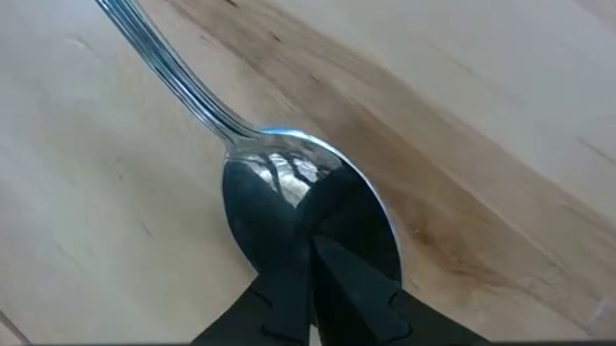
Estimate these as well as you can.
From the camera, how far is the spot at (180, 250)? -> 5.3 inches
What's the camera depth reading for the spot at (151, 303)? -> 5.5 inches
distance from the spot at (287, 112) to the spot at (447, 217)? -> 2.1 inches
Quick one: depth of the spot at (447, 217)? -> 4.8 inches
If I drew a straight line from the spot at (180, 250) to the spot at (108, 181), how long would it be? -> 1.3 inches
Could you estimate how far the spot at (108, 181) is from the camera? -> 5.2 inches
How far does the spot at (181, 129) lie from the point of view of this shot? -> 5.0 inches
